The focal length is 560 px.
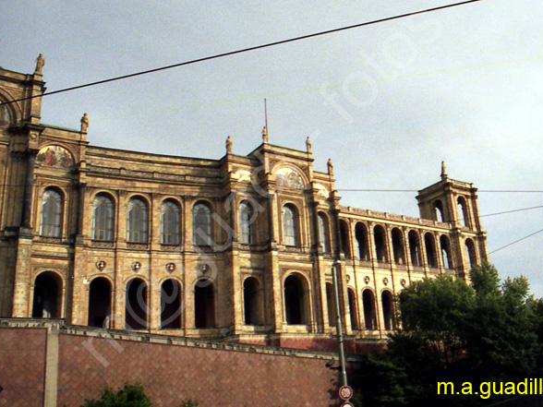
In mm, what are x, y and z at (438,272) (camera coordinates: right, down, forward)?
(18314, 7612, 62246)

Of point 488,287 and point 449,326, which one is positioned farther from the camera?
point 488,287

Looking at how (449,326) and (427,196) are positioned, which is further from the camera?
(427,196)

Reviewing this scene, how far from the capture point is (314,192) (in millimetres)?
46683

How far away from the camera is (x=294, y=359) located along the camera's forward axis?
32.1 meters

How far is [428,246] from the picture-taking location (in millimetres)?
65087

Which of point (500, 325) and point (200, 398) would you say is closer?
point (200, 398)

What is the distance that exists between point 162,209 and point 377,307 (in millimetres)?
25077

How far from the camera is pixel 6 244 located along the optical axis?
34.0 meters

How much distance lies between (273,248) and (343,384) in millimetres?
22163

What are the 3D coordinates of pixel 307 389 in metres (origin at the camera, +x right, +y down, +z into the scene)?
(2.06, 10.54, 31.89)

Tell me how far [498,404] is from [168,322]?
22.1m

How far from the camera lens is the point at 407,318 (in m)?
38.3

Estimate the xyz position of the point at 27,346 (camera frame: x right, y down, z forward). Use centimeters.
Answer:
(-1042, 611, 2391)

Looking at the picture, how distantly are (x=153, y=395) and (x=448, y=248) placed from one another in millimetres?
47306

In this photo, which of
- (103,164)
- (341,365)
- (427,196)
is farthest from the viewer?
(427,196)

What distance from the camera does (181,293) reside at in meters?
40.7

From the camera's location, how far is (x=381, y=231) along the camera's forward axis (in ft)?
197

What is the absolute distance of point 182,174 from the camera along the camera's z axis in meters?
43.6

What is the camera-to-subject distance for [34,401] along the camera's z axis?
2312cm

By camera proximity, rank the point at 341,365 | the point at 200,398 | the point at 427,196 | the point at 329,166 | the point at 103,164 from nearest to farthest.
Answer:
the point at 341,365, the point at 200,398, the point at 103,164, the point at 329,166, the point at 427,196

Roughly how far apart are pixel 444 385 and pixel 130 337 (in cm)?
1941

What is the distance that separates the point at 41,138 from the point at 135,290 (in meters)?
12.3
